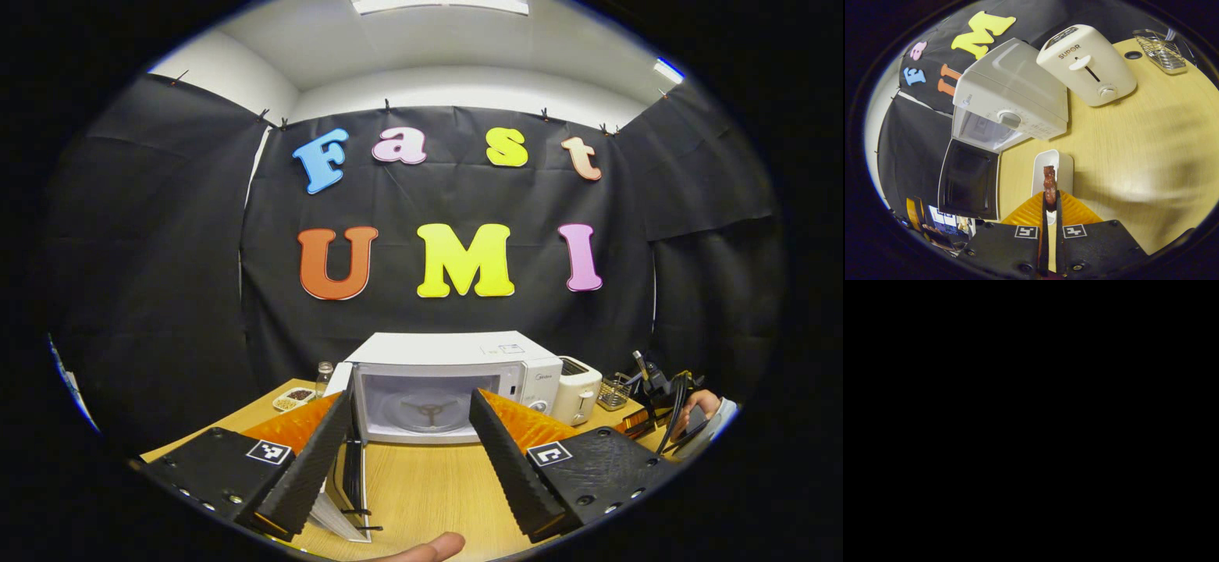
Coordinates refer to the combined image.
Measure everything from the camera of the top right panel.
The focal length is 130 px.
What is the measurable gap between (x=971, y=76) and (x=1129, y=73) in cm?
26.0

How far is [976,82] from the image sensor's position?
156 millimetres

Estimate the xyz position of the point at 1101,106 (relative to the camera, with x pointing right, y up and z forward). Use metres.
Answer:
(0.147, 0.083, 0.227)

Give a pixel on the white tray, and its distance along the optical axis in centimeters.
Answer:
[1064, 163], 21.3 centimeters

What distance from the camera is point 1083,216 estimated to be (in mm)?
76

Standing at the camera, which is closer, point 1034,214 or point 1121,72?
point 1034,214

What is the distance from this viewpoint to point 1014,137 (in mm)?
400

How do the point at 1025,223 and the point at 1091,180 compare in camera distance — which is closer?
the point at 1025,223

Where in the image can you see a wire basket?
[1159,54]

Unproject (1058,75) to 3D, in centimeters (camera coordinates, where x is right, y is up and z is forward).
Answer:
(4.1, 11.9, 17.4)

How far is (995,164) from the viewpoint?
1.725 ft

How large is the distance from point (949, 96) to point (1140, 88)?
3.366 ft

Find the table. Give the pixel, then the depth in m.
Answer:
[1146, 155], 0.127 m

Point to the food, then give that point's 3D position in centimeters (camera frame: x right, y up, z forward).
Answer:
(1049, 185), at (1.9, -5.7, 12.5)

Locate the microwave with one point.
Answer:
(1014,93)

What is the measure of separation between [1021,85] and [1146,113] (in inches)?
9.24

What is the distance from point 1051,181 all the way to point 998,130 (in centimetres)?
46.1

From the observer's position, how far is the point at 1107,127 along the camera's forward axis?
204 mm

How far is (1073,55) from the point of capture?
4.92 inches

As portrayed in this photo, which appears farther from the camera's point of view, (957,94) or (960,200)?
(960,200)

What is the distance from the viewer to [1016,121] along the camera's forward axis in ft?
0.746

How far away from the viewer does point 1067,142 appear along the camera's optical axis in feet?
0.897

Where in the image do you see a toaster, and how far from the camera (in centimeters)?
[1087, 66], 13.6 centimeters
